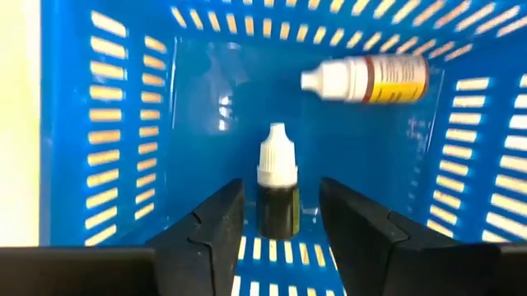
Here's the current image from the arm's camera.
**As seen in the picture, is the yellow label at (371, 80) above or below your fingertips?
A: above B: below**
A: above

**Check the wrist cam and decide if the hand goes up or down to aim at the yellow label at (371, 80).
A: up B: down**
A: up

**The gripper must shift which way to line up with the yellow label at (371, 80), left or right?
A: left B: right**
B: right

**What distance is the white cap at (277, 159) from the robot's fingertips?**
1.5 cm.

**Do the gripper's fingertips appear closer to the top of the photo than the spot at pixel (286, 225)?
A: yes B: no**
A: yes

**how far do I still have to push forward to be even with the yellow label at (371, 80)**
1.0 cm.

